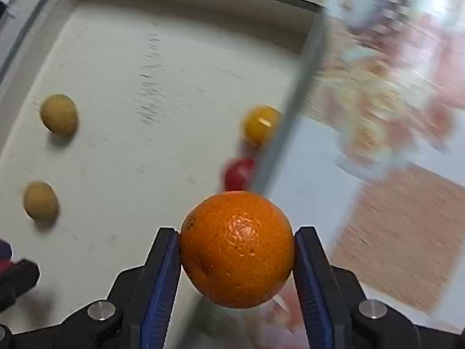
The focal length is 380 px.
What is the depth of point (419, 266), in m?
0.164
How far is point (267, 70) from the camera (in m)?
0.214
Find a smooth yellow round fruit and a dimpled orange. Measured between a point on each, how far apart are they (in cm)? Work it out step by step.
Smooth yellow round fruit: at (59, 115), depth ≈ 22.4 cm
Dimpled orange: at (235, 239), depth ≈ 10.4 cm
Gap in the image plane ≈ 12.2 cm
Depth gap = 22.4 − 10.4 = 12.0 cm
Straight-line distance = √(gap in the image plane² + depth gap²) = √(12.2² + 12.0²) = 17.1 cm
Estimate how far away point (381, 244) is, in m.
0.173
